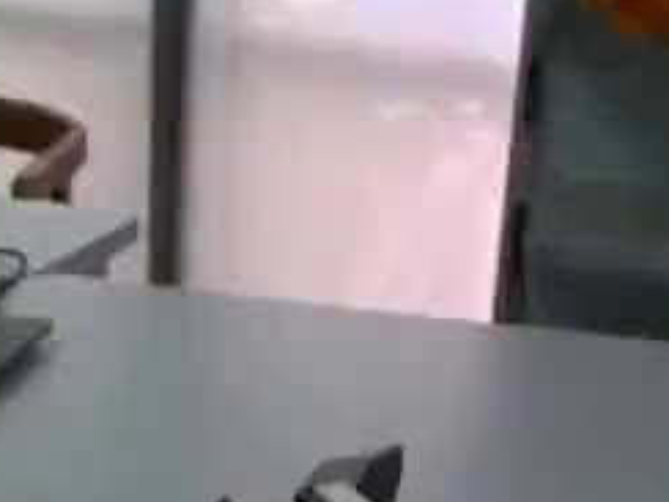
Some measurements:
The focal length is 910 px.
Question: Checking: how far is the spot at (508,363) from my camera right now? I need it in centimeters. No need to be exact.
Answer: 59 centimeters or so.

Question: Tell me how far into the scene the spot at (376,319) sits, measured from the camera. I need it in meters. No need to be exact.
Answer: The spot at (376,319) sits about 0.66 meters away.

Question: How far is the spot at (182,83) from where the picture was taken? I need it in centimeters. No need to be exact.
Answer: 188 centimeters from the camera.

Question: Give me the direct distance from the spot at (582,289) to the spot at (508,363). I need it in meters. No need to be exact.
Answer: Around 1.01 meters.

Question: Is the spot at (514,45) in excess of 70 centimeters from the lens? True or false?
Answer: true

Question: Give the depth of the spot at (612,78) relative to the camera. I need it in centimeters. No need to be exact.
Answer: 147 centimeters from the camera.

